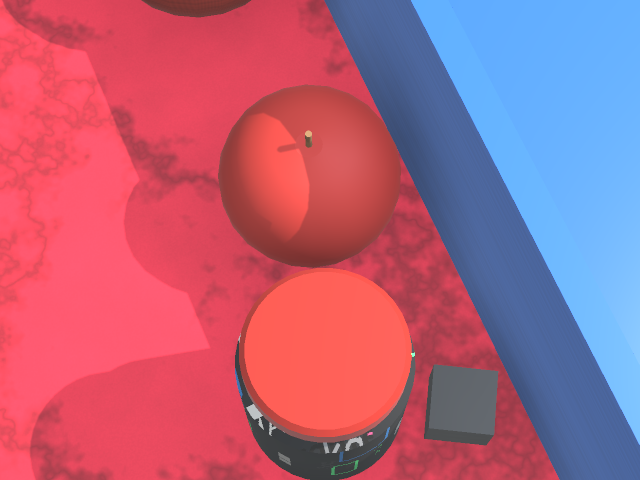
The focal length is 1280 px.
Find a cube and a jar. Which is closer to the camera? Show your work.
Cube: pixel (461, 405), depth ≈ 48.1 cm
Jar: pixel (325, 372), depth ≈ 41.2 cm
Compare the depths: 41.2 < 48.1
Closer to the camera: jar
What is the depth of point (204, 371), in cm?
51.0
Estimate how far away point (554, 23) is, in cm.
55.4
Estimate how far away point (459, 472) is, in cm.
49.8
